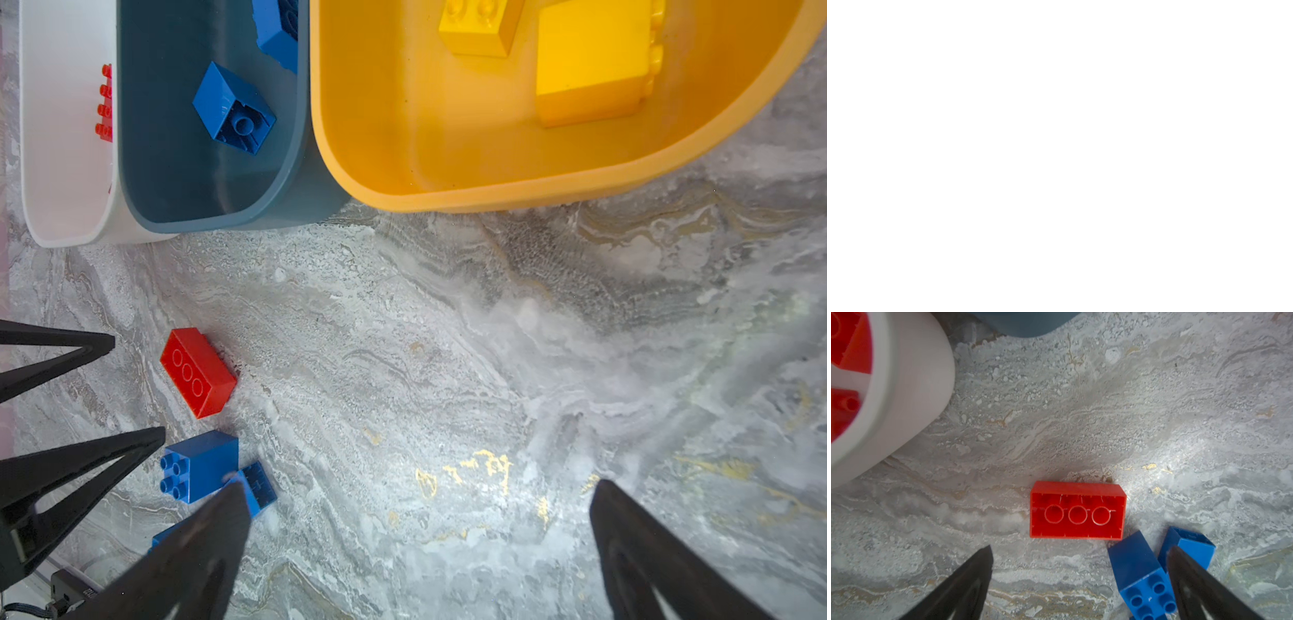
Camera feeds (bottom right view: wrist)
| forward fingertip travel left to the upturned red brick located at [1077, 514] | 3.6 cm |
